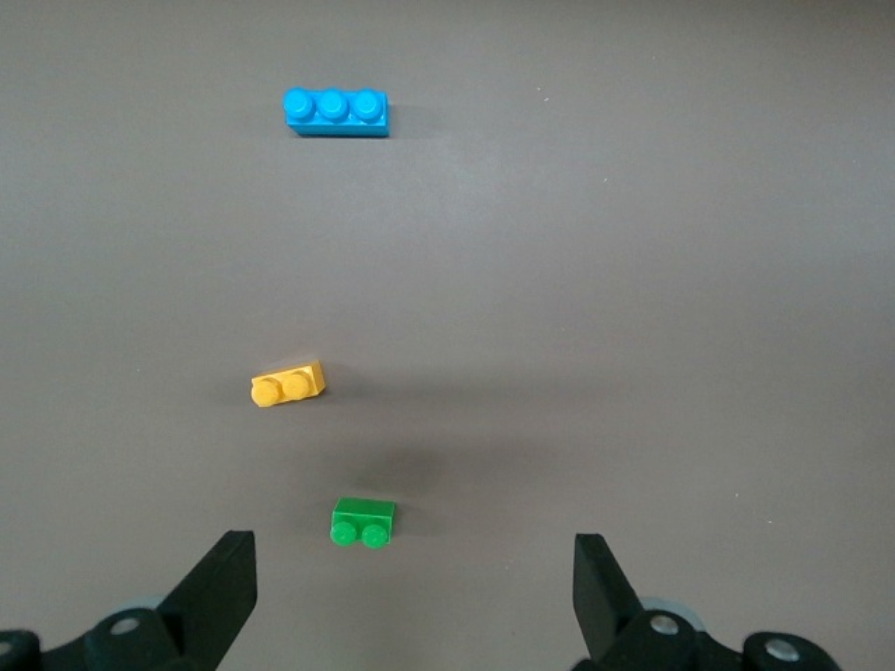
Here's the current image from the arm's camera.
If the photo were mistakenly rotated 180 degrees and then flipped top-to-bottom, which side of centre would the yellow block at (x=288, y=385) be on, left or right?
Right
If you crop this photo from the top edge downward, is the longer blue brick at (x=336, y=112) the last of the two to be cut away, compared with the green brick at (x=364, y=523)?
No
